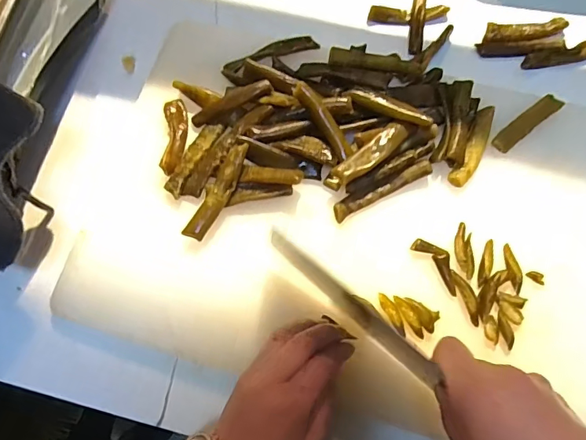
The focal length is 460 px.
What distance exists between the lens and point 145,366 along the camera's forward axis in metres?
0.395

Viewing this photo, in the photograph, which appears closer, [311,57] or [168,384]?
[168,384]

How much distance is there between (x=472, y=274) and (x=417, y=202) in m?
0.077

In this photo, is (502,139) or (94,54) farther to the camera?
(94,54)

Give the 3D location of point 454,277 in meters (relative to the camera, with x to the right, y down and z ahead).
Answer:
(0.136, 0.049, 0.388)

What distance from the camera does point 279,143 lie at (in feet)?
1.361

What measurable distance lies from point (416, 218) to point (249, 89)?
0.194m

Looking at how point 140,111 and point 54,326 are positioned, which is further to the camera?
point 140,111

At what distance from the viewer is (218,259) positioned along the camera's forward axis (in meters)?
0.398

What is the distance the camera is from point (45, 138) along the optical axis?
18.55 inches

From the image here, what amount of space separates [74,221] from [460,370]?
1.175ft

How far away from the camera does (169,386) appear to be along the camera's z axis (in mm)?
394

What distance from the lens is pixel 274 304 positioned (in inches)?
15.40

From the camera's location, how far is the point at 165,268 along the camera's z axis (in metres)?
0.398

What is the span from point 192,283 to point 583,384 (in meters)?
0.331

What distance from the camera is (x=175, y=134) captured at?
0.435 metres

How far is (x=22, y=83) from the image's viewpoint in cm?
40.8

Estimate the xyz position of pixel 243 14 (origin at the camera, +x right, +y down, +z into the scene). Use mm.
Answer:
(-56, -232, 516)

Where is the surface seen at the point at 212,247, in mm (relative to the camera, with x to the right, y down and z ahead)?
(-71, 24, 400)

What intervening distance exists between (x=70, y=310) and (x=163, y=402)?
115 millimetres

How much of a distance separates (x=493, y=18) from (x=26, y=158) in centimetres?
50.6
